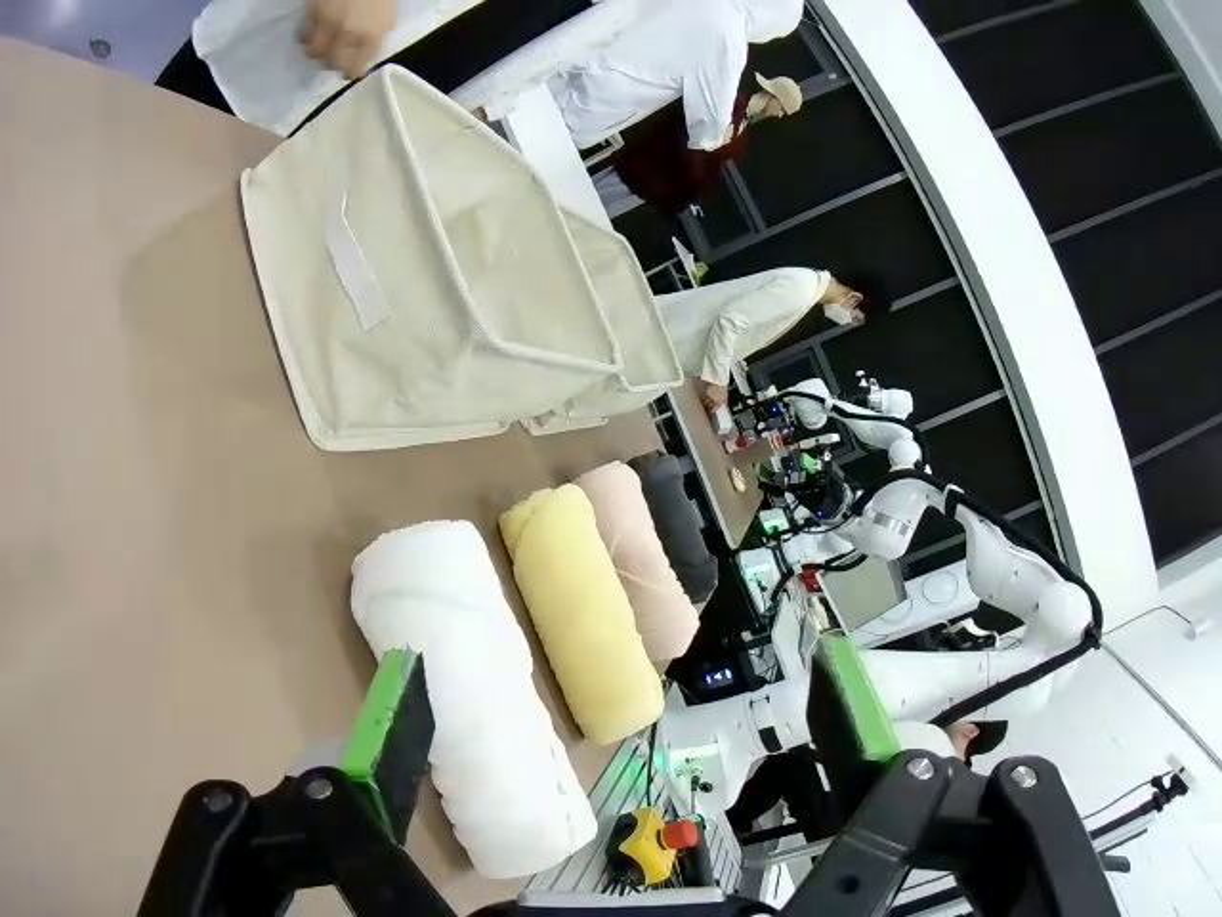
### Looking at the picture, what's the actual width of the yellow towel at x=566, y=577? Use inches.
3.1 in

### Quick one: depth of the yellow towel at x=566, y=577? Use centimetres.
54.0 cm

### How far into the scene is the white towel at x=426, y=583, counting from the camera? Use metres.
0.352 m

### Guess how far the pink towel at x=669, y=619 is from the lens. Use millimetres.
718 mm

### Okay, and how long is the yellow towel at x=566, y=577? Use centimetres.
21.1 cm

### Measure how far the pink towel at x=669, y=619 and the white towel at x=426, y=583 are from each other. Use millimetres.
411 mm

